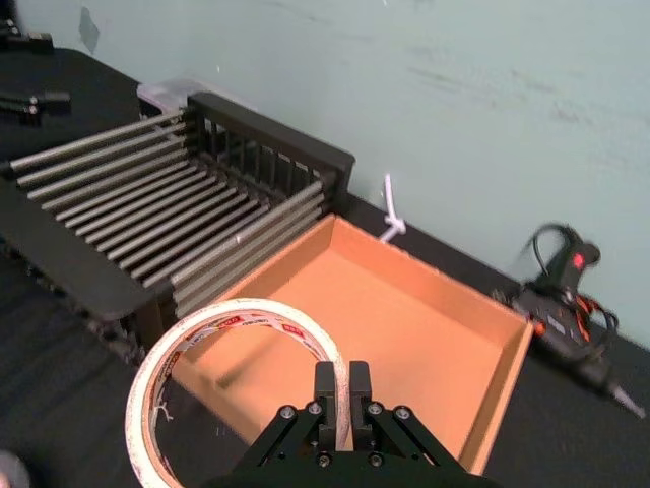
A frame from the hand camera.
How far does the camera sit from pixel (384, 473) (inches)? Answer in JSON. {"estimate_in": 4.4}
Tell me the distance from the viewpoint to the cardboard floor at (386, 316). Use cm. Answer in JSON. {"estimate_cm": 35.2}
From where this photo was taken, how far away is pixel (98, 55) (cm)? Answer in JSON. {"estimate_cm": 72.5}
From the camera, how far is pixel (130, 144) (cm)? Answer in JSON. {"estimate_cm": 40.1}
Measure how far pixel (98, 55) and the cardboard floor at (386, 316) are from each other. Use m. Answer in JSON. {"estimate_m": 0.731}
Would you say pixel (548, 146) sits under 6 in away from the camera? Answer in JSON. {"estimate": false}
